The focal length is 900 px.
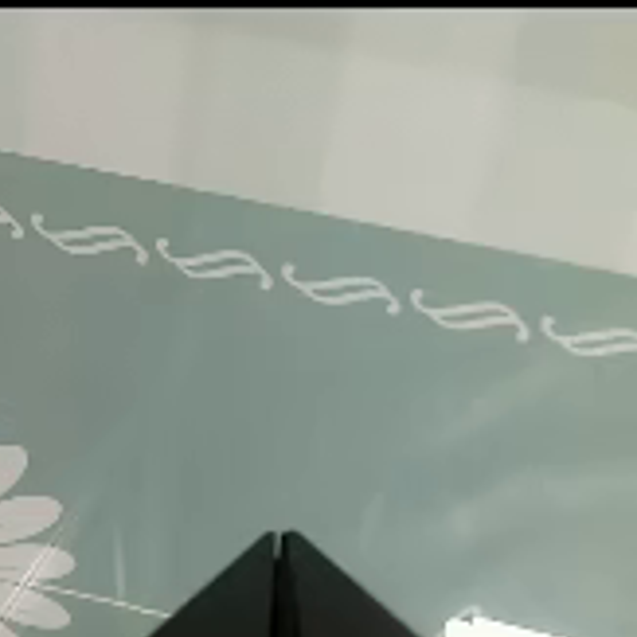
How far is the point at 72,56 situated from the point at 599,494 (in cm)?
19.1

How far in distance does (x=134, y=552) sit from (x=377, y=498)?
80 mm

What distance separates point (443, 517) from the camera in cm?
26.8

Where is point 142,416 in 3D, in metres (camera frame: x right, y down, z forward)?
(-0.053, 0.029, 0.266)

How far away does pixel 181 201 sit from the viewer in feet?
0.809

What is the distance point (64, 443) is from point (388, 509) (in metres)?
0.102

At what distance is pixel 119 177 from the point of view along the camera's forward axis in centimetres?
24.6

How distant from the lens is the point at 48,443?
0.892 ft

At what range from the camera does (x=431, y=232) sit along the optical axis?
0.801 ft

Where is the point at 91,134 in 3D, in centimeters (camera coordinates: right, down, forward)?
(-6.1, -5.0, 24.3)

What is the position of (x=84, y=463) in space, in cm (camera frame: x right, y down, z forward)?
(-7.3, 4.5, 27.3)

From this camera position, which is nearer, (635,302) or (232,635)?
(232,635)

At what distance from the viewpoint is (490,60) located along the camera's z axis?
0.230 metres

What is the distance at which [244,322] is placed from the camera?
0.838ft

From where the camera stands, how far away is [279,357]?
0.258 metres

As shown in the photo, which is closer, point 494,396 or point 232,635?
point 232,635

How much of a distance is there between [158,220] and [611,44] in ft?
0.404

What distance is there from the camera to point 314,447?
0.265 meters

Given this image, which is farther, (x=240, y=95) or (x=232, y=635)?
(x=240, y=95)

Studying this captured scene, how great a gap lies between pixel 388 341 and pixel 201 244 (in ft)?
0.194

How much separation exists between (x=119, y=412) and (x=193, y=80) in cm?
9.9
